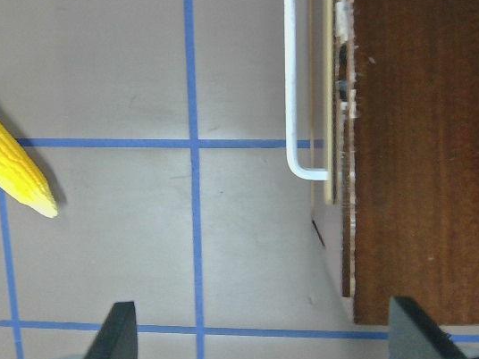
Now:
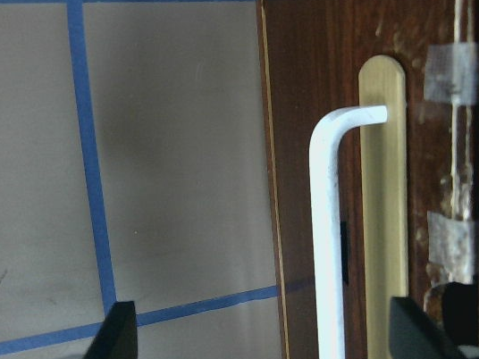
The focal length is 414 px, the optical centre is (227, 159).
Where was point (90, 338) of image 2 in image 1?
[179, 148]
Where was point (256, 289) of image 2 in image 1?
hidden
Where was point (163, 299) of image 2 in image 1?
[227, 132]
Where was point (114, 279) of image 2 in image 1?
[197, 112]
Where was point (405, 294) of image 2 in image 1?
[329, 65]
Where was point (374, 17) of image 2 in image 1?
out of view
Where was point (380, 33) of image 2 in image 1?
out of view
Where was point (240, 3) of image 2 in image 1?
out of view
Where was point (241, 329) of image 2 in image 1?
[279, 167]
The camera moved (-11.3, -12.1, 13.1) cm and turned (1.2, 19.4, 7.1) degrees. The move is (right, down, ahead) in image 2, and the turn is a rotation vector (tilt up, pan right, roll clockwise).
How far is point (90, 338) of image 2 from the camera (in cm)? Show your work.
Match in image 1: (179, 148)
Lens distortion: small
With the camera's turn undone = (179, 148) rotated by (-1.2, -19.4, -7.1) degrees = (25, 172)
Shift in y = 172 - 338 = -166 px
Pixels from centre = 172 - 159 = 13 px
Depth = (focal length * move down - pixels from centre * move ahead) / shift = (414 * (-12.1) - 13 * 13.1) / (-166) = (-5009.4 - 170.3) / (-166) = -5179.7 / (-166) = 31.2 cm
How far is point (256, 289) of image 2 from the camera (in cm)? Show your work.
Match in image 1: hidden, so can't triangulate
Estimated depth: about 34.5 cm
